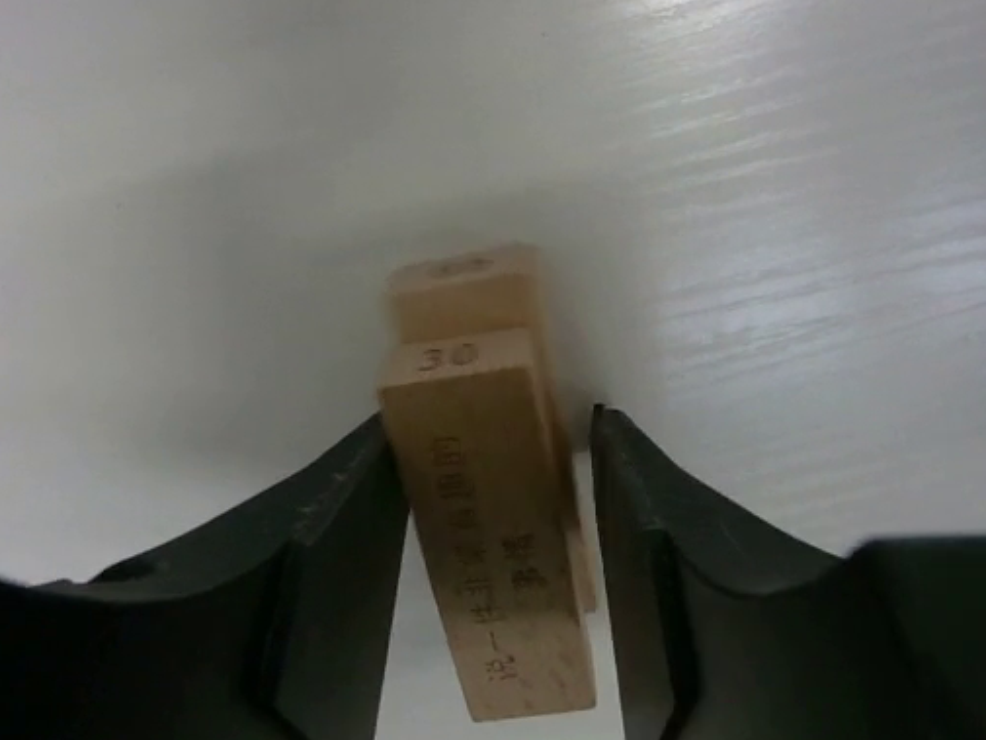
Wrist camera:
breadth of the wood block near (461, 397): 0.9 inches
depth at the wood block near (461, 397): 4.5 inches
